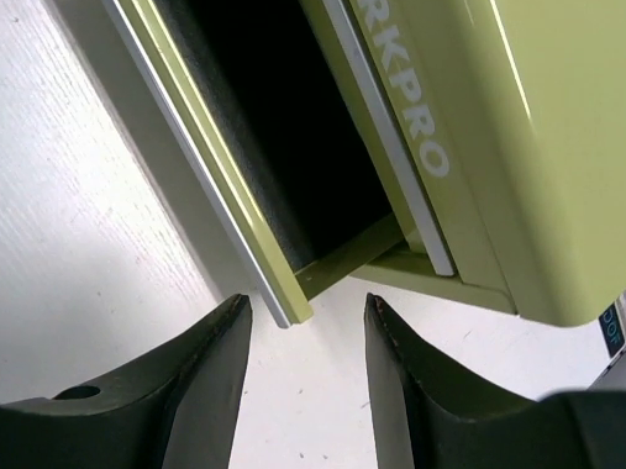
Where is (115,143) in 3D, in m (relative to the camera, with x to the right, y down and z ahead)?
(-0.121, -0.056, 0.302)

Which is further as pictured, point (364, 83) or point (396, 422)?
point (364, 83)

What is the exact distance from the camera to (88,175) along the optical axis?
0.296 metres

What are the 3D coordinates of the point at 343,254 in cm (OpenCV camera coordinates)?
(2.2, 1.4, 33.7)

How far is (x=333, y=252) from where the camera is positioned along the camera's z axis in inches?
13.89

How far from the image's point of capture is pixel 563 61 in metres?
0.180

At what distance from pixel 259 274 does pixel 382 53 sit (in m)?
0.134

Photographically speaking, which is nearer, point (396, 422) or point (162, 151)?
point (396, 422)

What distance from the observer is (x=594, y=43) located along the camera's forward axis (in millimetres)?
187

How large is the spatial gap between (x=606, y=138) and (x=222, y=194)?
0.181m

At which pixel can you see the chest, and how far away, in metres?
(574,98), 0.183 metres

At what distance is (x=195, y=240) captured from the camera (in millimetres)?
326

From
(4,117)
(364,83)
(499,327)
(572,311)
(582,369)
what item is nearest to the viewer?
(572,311)

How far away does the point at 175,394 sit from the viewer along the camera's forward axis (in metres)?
0.078

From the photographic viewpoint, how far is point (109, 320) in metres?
0.304

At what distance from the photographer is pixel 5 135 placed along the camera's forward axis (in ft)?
0.906

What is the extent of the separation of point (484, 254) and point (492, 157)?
0.052 m

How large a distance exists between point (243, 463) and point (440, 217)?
23.9 centimetres

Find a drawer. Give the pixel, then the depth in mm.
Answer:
(198, 159), 254 mm
